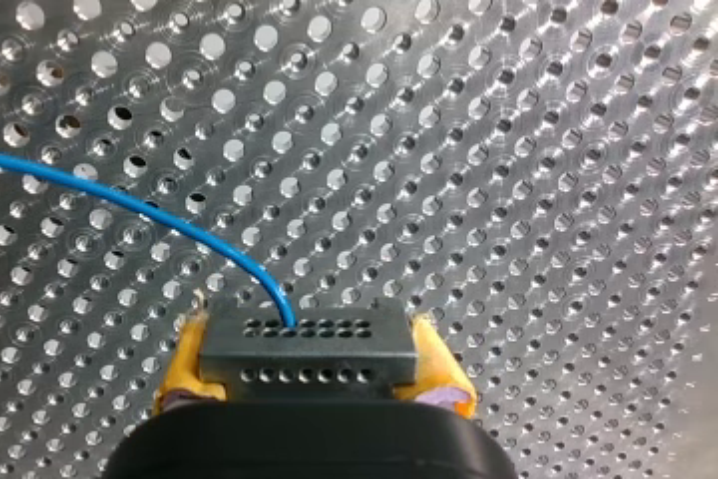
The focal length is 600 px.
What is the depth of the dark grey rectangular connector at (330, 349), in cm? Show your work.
Physical size ≈ 4.1 cm
Endpoints: (200, 351), (413, 348)
Size in pixels = √((413 − 200)² + (351 − 348)²) = 213 px
Distance = focal length × physical size ÷ size in pixels = 600 × 4.1 ÷ 213 = 11.5 cm
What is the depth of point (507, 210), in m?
0.269
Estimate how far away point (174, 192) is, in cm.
24.9
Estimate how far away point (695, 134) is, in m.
0.260
